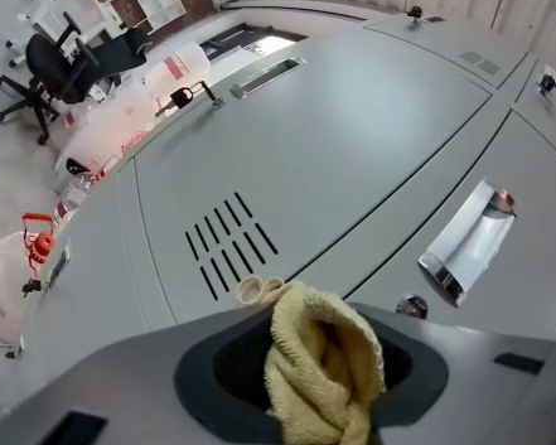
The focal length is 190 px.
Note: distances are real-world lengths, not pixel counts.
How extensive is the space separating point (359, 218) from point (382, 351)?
0.084 meters

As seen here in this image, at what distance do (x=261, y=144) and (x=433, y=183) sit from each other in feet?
0.498

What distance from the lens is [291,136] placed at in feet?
0.542

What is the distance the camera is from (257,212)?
0.483ft

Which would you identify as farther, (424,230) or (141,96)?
(141,96)

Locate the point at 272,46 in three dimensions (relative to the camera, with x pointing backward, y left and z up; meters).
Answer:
(-1.860, 0.136, 2.207)

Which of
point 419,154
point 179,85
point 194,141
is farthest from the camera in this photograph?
point 179,85

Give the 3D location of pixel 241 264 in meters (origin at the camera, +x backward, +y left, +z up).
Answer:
(-0.136, 0.026, -0.030)

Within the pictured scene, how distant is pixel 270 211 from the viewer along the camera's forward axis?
14.4cm

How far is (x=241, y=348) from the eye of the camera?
69 millimetres

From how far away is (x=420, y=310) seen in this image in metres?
0.093

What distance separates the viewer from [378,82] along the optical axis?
165mm

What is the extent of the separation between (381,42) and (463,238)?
0.317 metres

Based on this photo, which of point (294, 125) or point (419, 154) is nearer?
point (419, 154)

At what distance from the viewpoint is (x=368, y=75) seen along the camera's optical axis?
173 mm

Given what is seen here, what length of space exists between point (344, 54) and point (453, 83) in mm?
152

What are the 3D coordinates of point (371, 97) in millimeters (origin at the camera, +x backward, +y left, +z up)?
(-159, -94, 130)

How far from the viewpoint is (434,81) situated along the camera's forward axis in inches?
5.79

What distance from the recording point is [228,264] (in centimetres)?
13.9

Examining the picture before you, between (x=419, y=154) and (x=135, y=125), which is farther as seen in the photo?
(x=135, y=125)

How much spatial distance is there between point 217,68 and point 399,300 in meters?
2.740

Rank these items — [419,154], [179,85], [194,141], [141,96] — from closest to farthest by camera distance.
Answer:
[419,154] → [194,141] → [141,96] → [179,85]

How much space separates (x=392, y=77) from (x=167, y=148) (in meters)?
0.287
